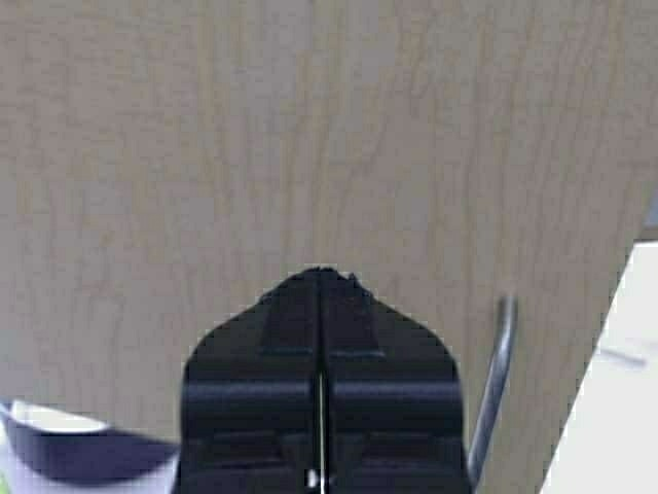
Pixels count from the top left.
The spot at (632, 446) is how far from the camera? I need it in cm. 80.1 centimetres.
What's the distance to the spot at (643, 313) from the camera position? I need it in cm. 100.2 centimetres.
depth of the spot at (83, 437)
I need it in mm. 673 millimetres.
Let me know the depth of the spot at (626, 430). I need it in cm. 81.9 centimetres.
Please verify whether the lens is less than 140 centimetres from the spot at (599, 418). Yes.
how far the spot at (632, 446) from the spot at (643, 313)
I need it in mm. 267 millimetres.
